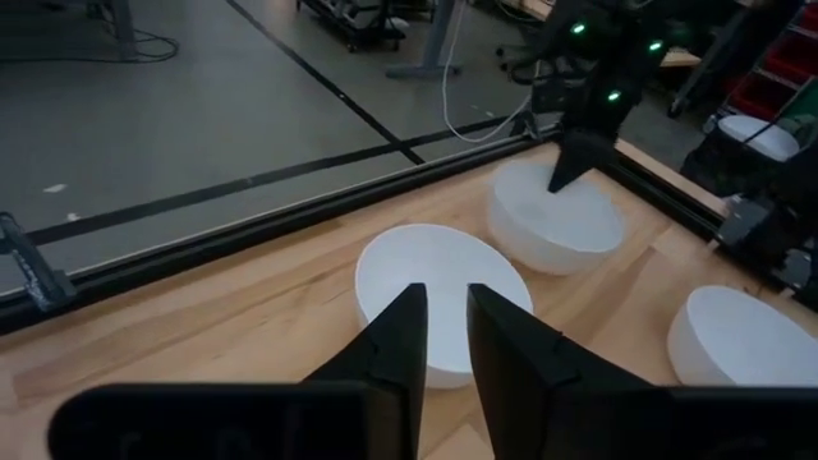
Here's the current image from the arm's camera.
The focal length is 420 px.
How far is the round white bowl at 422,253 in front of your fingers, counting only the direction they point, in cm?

28.0 cm

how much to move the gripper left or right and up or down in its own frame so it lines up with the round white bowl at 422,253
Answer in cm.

left: 0.1 cm, down: 10.2 cm

